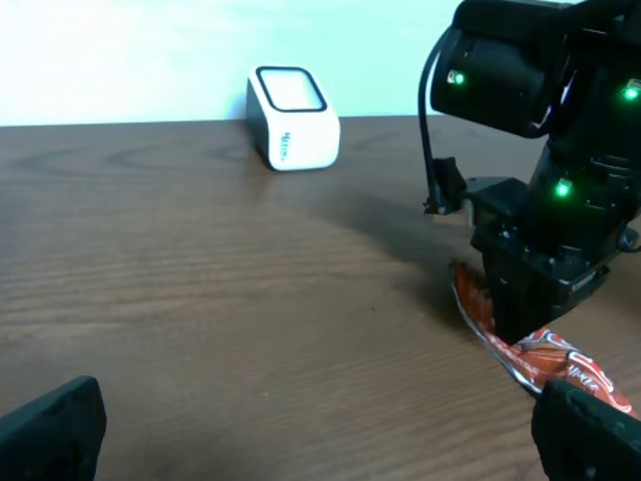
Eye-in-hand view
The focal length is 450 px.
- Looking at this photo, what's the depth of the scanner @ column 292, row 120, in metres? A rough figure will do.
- 0.50 metres
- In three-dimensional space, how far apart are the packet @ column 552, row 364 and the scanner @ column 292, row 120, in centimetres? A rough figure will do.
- 34 centimetres
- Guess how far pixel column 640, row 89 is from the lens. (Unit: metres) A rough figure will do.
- 0.22 metres
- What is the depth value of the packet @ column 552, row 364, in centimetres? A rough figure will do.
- 32 centimetres
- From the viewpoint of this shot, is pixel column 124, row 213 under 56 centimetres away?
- yes
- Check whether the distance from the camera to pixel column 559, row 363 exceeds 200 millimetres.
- yes
